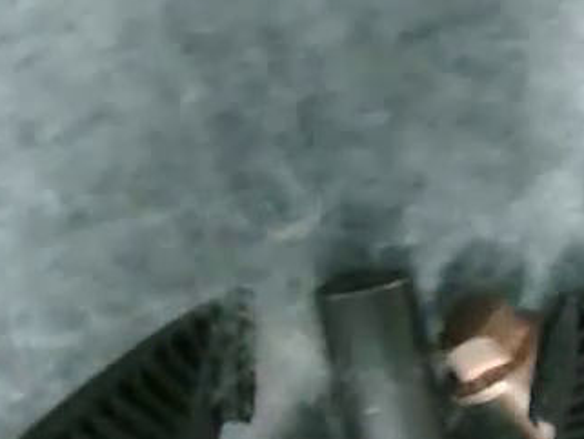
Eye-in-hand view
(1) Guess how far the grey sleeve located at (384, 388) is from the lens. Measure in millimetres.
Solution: That's 136 mm.
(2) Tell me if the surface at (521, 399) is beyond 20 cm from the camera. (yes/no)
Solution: no
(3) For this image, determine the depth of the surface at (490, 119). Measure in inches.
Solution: Approximately 6 in.
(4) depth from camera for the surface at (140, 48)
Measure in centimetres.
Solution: 14 cm from the camera.
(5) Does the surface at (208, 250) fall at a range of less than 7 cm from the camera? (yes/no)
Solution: no
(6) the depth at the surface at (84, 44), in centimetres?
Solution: Its depth is about 14 cm.
